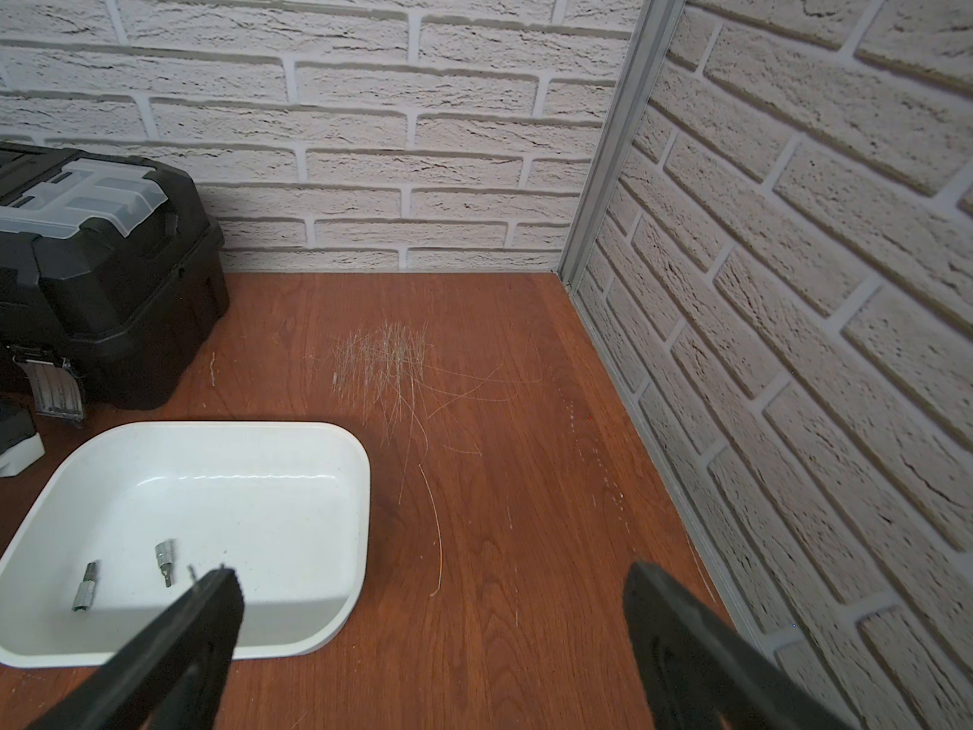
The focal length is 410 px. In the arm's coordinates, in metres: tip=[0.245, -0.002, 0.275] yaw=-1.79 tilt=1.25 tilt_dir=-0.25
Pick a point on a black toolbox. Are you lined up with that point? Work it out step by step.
Black toolbox: at (51, 252)
Going straight down, the gripper lands at: (399, 729)
Gap right in the picture ≈ -0.297 m
Gap up in the picture ≈ 0.251 m
Picture right, in the arm's axes = (cos(yaw), sin(yaw)) = (cos(-1.79), sin(-1.79)) = (-0.217, -0.976)
Picture up, in the arm's axes = (-sin(yaw), cos(yaw)) = (0.976, -0.217)
Move = gap right × picture right + gap up × picture up = -0.297 × (-0.217, -0.976) + 0.251 × (0.976, -0.217) = (0.309, 0.235) m
Target = tip + move = (0.245, -0.002) + (0.309, 0.235) = (0.554, 0.233) m
Length of the move = √(0.309² + 0.235²) = 0.388 m
Lined up (within 0.02 m)? 0.388 ≥ 0.02, so no
